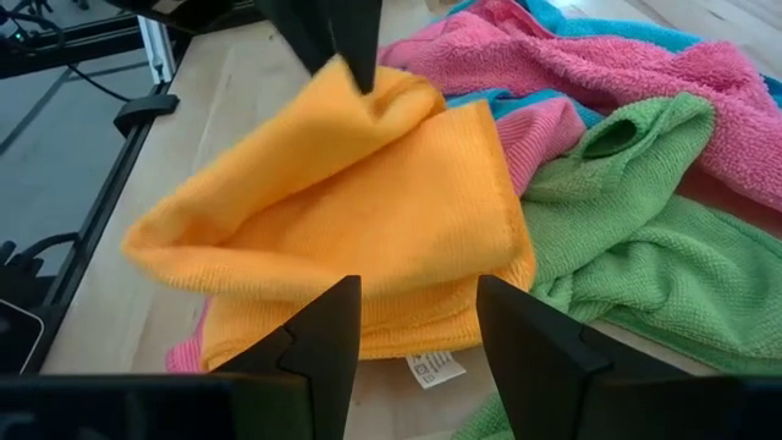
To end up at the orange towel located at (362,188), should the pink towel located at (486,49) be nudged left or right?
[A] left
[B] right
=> A
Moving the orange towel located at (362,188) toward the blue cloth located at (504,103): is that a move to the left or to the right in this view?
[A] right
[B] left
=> A
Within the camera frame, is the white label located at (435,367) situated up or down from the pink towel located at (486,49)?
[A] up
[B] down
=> B
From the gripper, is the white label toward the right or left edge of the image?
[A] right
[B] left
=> A
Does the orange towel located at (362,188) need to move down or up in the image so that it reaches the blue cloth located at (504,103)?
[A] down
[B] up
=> B
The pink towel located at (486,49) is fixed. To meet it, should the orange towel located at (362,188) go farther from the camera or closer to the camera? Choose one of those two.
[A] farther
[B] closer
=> A
